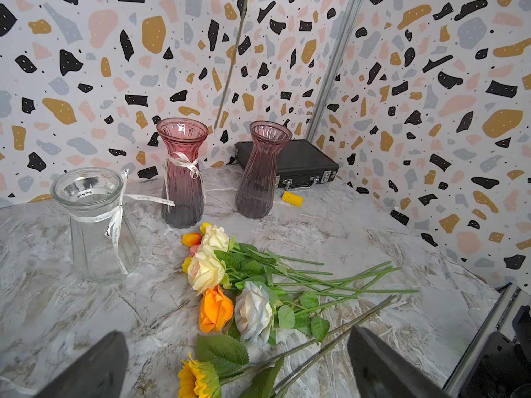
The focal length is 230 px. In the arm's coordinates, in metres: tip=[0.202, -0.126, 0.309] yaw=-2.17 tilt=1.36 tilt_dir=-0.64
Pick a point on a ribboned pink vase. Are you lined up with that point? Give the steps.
Ribboned pink vase: at (184, 181)
Going straight down, the gripper lands: below the image
Offset right in the image ~ -0.082 m
Offset up in the image ~ 0.362 m
Image right, in the arm's axes = (cos(yaw), sin(yaw)) = (cos(-2.17), sin(-2.17)) = (-0.564, -0.826)
Image up, in the arm's axes = (-sin(yaw), cos(yaw)) = (0.826, -0.564)
Move = offset right * image right + offset up * image up = -0.082 * (-0.564, -0.826) + 0.362 * (0.826, -0.564) = (0.345, -0.136) m
New position = tip + move = (0.202, -0.126) + (0.345, -0.136) = (0.547, -0.262) m
Distance to move = sqrt(0.345**2 + (-0.136)**2) = 0.371 m
Lined up (within 0.02 m)? 0.371 >= 0.02, so no
